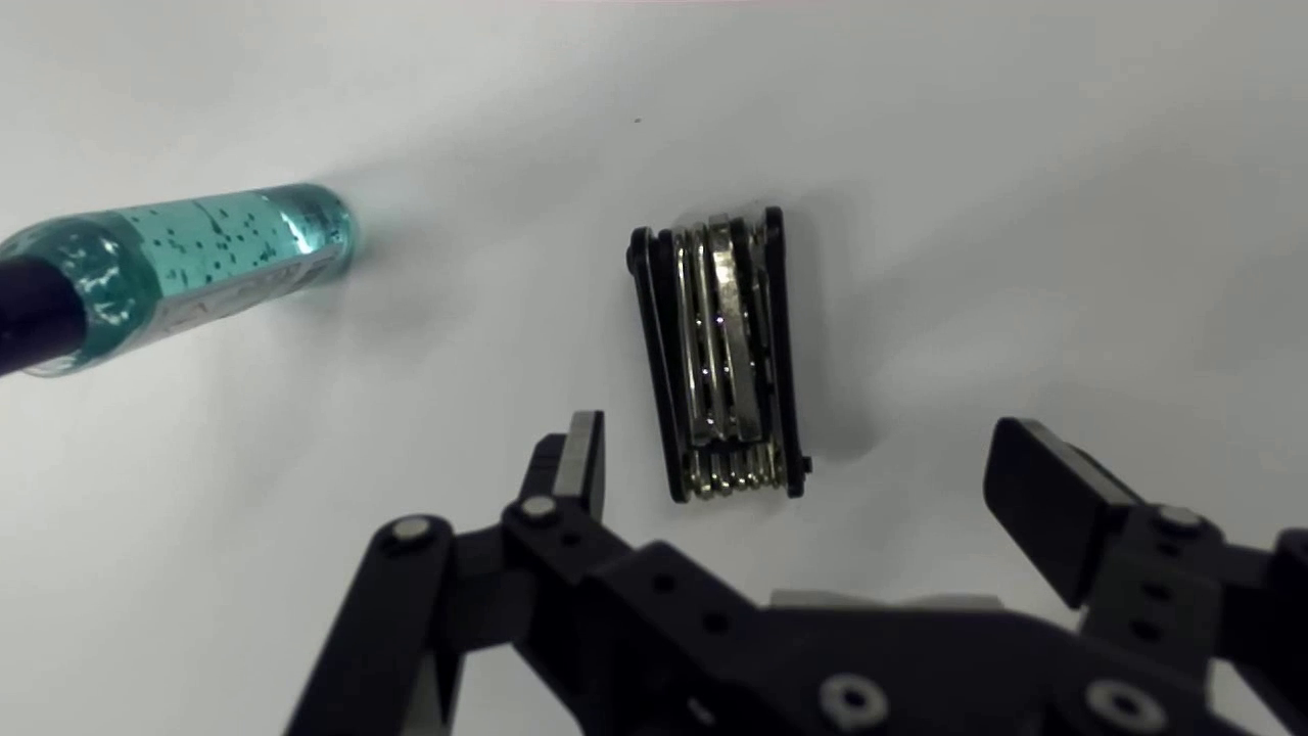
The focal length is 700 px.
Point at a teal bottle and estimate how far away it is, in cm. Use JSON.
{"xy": [120, 277], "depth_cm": 15.7}
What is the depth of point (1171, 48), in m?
0.185
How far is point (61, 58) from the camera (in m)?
0.234
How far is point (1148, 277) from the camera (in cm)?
20.4
